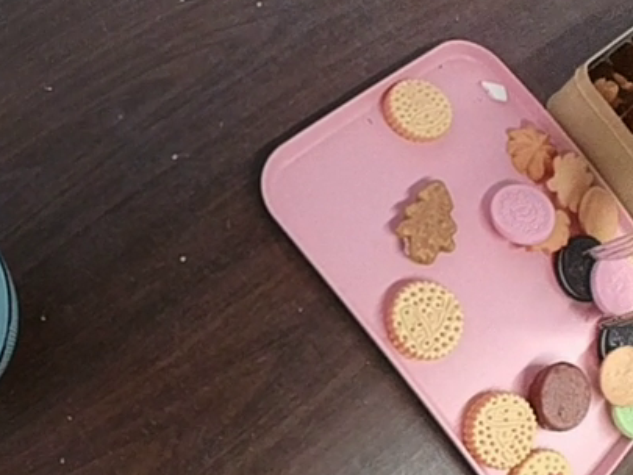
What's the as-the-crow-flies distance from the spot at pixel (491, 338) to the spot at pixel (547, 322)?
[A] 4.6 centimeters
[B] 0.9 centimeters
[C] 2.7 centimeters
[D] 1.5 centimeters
[A] 4.6 centimeters
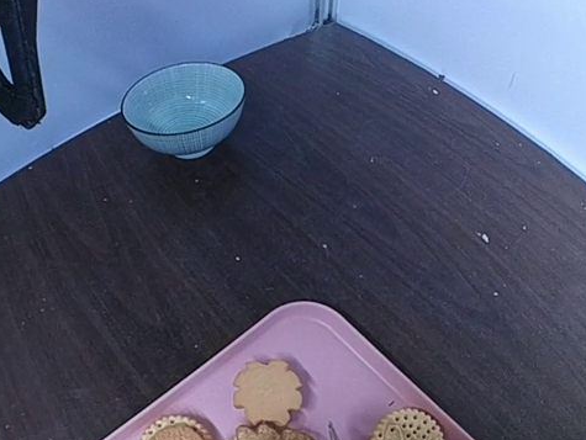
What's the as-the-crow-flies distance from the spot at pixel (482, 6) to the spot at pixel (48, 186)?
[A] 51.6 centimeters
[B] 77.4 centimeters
[A] 51.6 centimeters
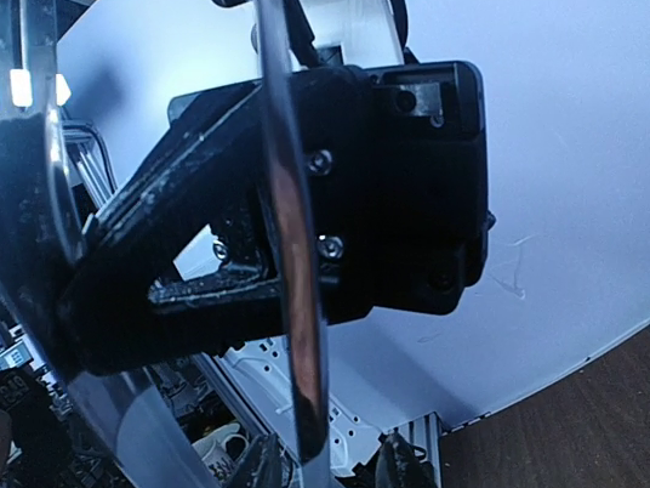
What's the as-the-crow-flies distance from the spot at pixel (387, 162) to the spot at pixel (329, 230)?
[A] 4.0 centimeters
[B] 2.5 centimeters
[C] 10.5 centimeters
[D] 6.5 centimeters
[B] 2.5 centimeters
